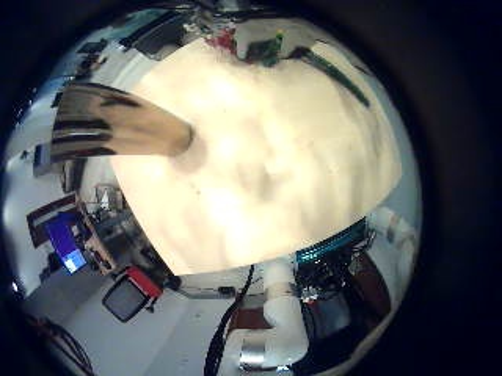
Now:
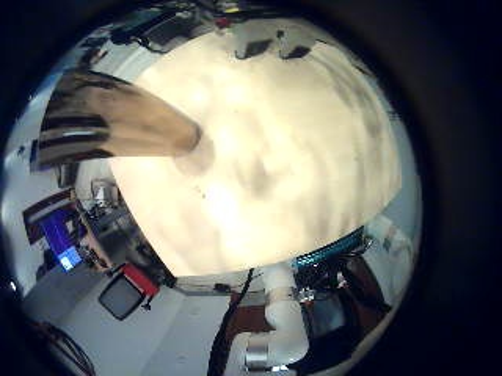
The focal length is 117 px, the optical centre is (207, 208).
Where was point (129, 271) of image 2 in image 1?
[133, 274]
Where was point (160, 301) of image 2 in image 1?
[164, 304]
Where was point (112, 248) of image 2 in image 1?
[116, 250]
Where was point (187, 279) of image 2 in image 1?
[189, 280]
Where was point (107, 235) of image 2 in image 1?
[112, 239]
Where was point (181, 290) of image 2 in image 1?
[185, 293]
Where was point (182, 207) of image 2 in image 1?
[181, 205]
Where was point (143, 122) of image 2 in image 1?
[140, 125]
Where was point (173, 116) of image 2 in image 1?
[167, 119]
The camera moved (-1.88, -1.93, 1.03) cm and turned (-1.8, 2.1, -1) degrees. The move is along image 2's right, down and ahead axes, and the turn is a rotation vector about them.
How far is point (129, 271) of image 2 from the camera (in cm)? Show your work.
Match in image 1: (133, 274)
Lens distortion: too large to triangulate
Depth by eye ~ 100.3 cm
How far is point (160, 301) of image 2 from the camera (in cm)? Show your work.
Match in image 1: (164, 304)
Lens distortion: too large to triangulate
Depth by eye ~ 138.7 cm
